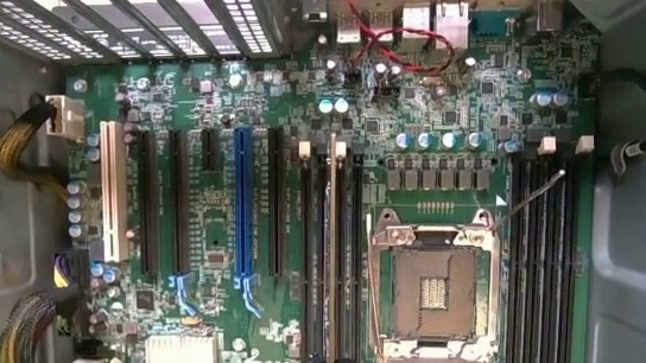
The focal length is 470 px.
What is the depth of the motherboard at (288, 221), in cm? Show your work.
Actual size ~ 31.7 cm
Edge pixels: (69, 213), (589, 233)
Size in pixels = sqrt((589 - 69)**2 + (233 - 213)**2) = 520 px
Depth = focal length * actual size / size in pixels = 470 * 31.7 / 520 = 28.7 cm
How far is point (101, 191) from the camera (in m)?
0.299
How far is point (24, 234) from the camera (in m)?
0.270
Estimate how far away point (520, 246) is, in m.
0.273
